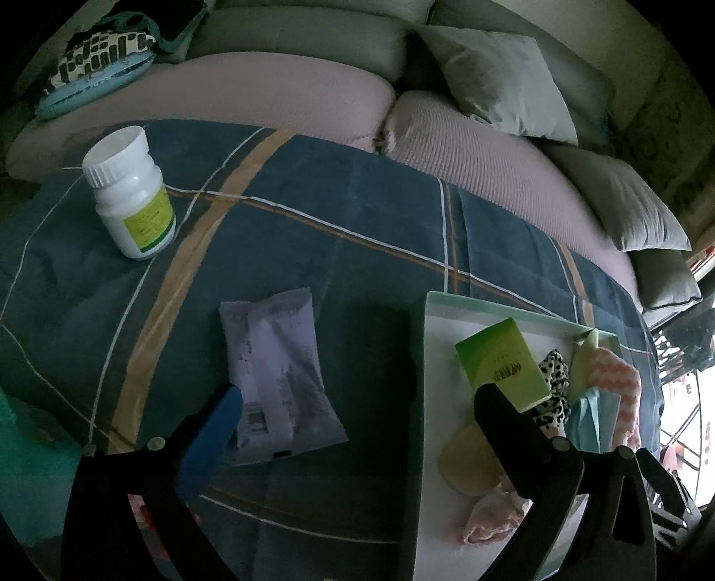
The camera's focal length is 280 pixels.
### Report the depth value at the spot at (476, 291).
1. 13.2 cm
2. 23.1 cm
2

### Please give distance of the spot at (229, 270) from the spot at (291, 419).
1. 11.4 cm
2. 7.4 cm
1

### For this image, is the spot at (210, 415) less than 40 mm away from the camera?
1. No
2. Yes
1

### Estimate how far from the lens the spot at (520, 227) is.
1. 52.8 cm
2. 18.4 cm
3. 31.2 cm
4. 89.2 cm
3

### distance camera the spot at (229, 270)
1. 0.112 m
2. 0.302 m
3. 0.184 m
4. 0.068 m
3

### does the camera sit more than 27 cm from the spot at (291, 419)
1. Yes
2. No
2

